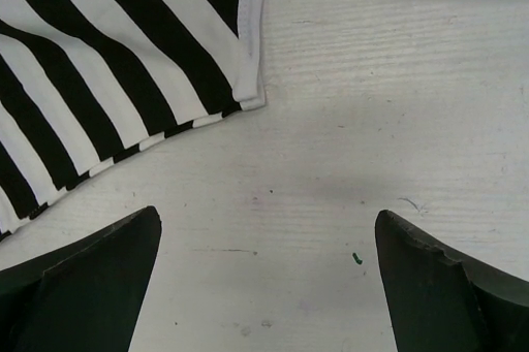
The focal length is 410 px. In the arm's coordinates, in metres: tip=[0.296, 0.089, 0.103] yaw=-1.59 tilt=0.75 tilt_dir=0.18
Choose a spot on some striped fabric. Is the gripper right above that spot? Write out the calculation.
Striped fabric: at (107, 35)
Spot straight below the gripper: (300, 180)
Error right in the image ≈ -0.116 m
Error up in the image ≈ 0.083 m
Image right, in the arm's axes = (cos(yaw), sin(yaw)) = (cos(-1.59), sin(-1.59)) = (-0.019, -1.000)
Image up, in the arm's axes = (-sin(yaw), cos(yaw)) = (1.000, -0.019)
Move = error right × image right + error up × image up = -0.116 × (-0.019, -1.000) + 0.083 × (1.000, -0.019) = (0.085, 0.114) m
Target = tip + move = (0.296, 0.089) + (0.085, 0.114) = (0.381, 0.203) m
Distance to move = √(0.085² + 0.114²) = 0.142 m
Lined up (within 0.02 m)? 0.142 ≥ 0.02, so no
